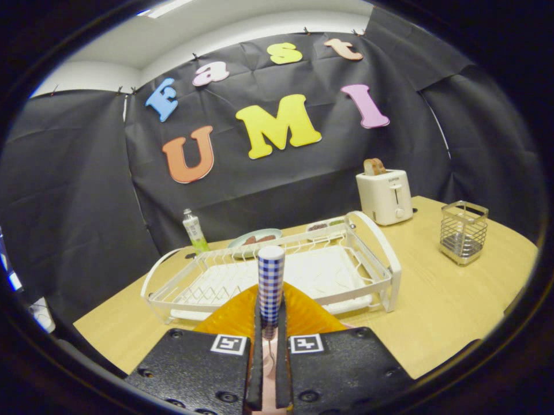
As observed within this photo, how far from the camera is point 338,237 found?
0.509m

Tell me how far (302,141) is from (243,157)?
0.932 feet

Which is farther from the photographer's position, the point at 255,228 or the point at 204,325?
the point at 255,228

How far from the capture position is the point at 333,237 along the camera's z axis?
0.512 m

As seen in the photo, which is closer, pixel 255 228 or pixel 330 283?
pixel 330 283

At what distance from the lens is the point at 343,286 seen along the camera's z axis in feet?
0.912

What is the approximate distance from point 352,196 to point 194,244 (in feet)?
2.285

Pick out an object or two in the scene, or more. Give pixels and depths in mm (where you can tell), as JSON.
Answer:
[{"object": "wire basket", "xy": [463, 231]}, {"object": "small bottle", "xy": [194, 229], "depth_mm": 599}, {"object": "orange ribbed plate", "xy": [234, 317]}, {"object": "white wire dish rack", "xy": [366, 271]}, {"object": "white toaster", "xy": [385, 197], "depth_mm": 467}, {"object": "spoon", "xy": [271, 279], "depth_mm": 89}]

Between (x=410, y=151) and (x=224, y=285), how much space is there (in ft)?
3.355

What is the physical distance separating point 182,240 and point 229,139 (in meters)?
0.650

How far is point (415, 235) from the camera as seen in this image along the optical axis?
365mm

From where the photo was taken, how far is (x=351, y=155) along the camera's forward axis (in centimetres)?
77.1

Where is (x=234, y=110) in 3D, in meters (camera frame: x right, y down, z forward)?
(-0.205, -0.554, 0.784)

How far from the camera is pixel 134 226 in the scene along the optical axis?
2.452 feet

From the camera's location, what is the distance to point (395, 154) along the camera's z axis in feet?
2.436

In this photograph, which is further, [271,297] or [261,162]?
[261,162]

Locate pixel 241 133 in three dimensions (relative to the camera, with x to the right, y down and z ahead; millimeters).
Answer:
(-165, -404, 806)

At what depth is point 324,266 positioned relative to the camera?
37.3 cm
